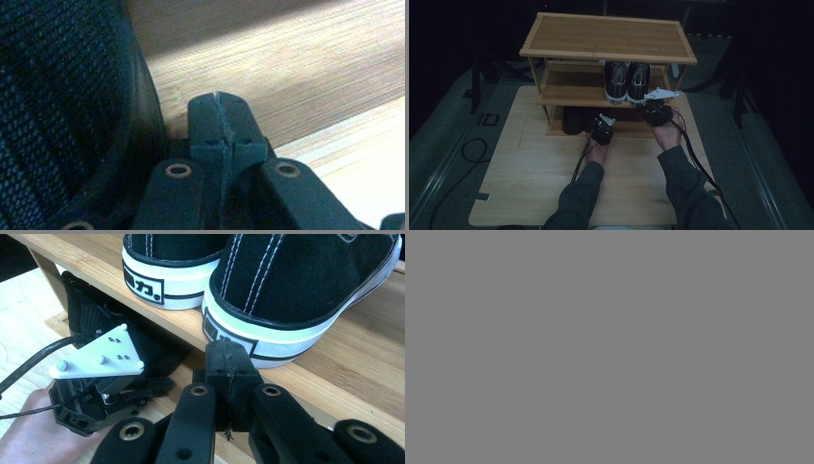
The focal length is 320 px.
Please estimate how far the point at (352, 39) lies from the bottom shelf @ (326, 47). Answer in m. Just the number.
0.013
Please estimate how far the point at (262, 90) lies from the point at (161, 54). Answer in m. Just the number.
0.048
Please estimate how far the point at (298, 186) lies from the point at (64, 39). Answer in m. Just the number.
0.055
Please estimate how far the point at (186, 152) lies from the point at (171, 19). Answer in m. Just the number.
0.093
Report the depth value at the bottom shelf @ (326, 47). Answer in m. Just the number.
0.144
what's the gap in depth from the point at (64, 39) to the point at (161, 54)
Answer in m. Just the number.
0.080
